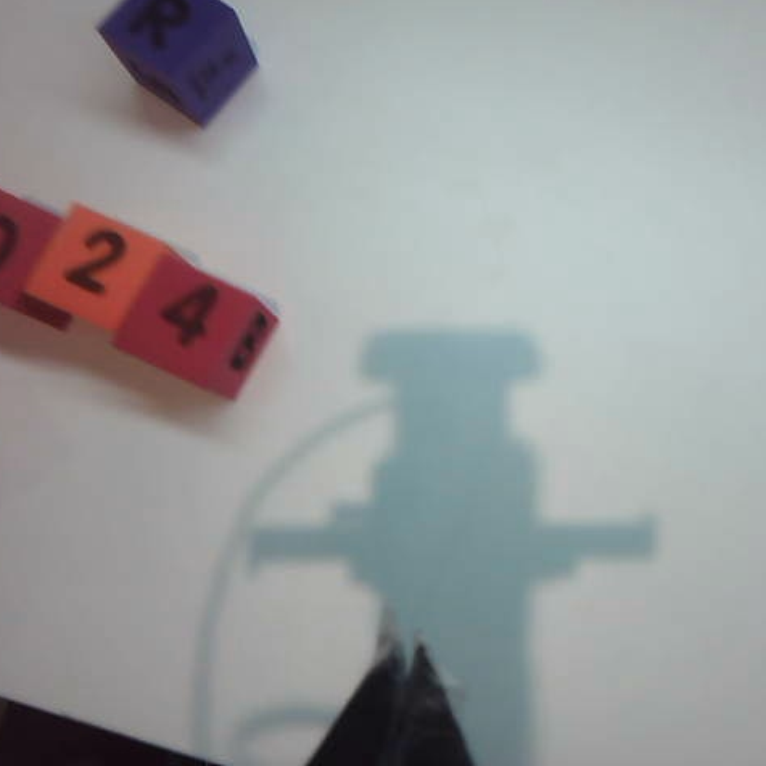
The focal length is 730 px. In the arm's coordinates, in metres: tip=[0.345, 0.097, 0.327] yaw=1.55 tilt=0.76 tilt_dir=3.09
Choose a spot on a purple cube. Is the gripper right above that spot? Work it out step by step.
Purple cube: pixel (184, 45)
Spot straight below the gripper: (444, 565)
Offset right in the picture ~ -0.138 m
Offset up in the picture ~ 0.255 m
Picture right, in the arm's axes = (cos(yaw), sin(yaw)) = (cos(1.55), sin(1.55)) = (0.021, 1.000)
Picture up, in the arm's axes = (-sin(yaw), cos(yaw)) = (-1.000, 0.021)
Move = offset right * picture right + offset up * picture up = -0.138 * (0.021, 1.000) + 0.255 * (-1.000, 0.021) = (-0.258, -0.133) m
New position = tip + move = (0.345, 0.097) + (-0.258, -0.133) = (0.087, -0.036) m
Length of the move = sqrt((-0.258)**2 + (-0.133)**2) = 0.290 m
Lined up (within 0.02 m)? 0.290 >= 0.02, so no
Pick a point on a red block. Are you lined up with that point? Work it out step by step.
Red block: pixel (198, 327)
Spot straight below the gripper: (444, 565)
Offset right in the picture ~ -0.119 m
Offset up in the picture ~ 0.111 m
Picture right, in the arm's axes = (cos(yaw), sin(yaw)) = (cos(1.55), sin(1.55)) = (0.021, 1.000)
Picture up, in the arm's axes = (-sin(yaw), cos(yaw)) = (-1.000, 0.021)
Move = offset right * picture right + offset up * picture up = -0.119 * (0.021, 1.000) + 0.111 * (-1.000, 0.021) = (-0.113, -0.117) m
New position = tip + move = (0.345, 0.097) + (-0.113, -0.117) = (0.232, -0.020) m
Length of the move = sqrt((-0.113)**2 + (-0.117)**2) = 0.163 m
Lined up (within 0.02 m)? 0.163 >= 0.02, so no
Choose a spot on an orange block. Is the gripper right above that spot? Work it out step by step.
Orange block: pixel (95, 266)
Spot straight below the gripper: (444, 565)
Offset right in the picture ~ -0.170 m
Offset up in the picture ~ 0.138 m
Picture right, in the arm's axes = (cos(yaw), sin(yaw)) = (cos(1.55), sin(1.55)) = (0.021, 1.000)
Picture up, in the arm's axes = (-sin(yaw), cos(yaw)) = (-1.000, 0.021)
Move = offset right * picture right + offset up * picture up = -0.170 * (0.021, 1.000) + 0.138 * (-1.000, 0.021) = (-0.142, -0.167) m
New position = tip + move = (0.345, 0.097) + (-0.142, -0.167) = (0.203, -0.070) m
Length of the move = sqrt((-0.142)**2 + (-0.167)**2) = 0.219 m
Lined up (within 0.02 m)? 0.219 >= 0.02, so no
